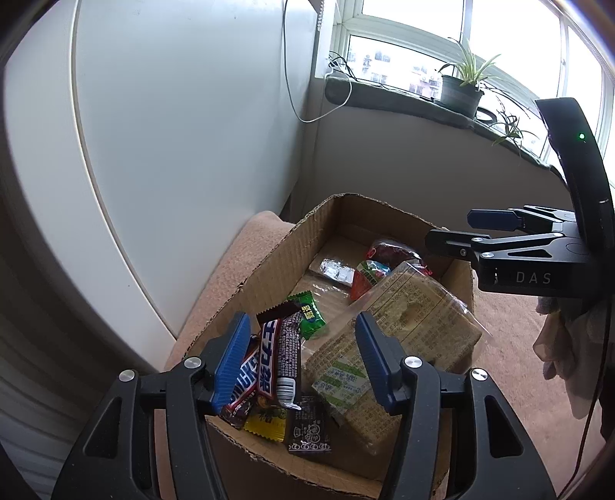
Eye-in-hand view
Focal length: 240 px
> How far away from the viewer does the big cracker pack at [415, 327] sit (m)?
0.129 meters
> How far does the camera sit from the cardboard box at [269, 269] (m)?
0.186 meters
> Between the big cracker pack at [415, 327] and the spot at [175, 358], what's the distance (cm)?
19.0 centimeters
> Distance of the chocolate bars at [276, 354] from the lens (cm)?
13.6 centimeters
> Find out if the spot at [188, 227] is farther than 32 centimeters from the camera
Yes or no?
no
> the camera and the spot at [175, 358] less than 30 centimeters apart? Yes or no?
yes
